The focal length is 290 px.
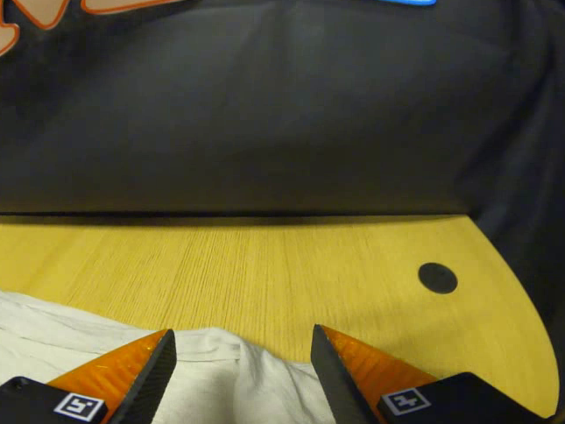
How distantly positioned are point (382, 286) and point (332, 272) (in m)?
0.061

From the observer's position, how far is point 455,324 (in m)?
0.242

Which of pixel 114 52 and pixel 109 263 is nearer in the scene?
pixel 114 52

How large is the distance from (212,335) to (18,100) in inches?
14.11

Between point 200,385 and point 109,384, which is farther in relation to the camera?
point 200,385

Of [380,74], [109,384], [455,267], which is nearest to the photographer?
[109,384]

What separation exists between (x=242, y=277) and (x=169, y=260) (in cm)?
8.9

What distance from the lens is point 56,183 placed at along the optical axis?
0.876 feet

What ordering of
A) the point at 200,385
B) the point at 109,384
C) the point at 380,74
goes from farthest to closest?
1. the point at 380,74
2. the point at 200,385
3. the point at 109,384

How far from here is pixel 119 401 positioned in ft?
0.200

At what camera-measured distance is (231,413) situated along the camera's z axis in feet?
0.509

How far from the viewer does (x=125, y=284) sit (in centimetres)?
25.8

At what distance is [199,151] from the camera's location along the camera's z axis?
27.0cm

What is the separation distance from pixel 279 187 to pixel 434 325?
0.810 ft

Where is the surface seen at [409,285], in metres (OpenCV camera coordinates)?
(0.151, 0.094, 0.295)

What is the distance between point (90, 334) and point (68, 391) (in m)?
0.180

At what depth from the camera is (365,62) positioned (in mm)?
225

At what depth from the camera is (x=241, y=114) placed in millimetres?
250

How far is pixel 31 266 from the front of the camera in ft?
0.811

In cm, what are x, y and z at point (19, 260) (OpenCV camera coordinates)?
(-35.2, 7.5, 25.0)

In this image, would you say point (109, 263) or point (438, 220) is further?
point (438, 220)

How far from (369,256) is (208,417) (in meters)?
0.268

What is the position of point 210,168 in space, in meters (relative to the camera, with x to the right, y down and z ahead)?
(-0.075, -0.053, 0.288)
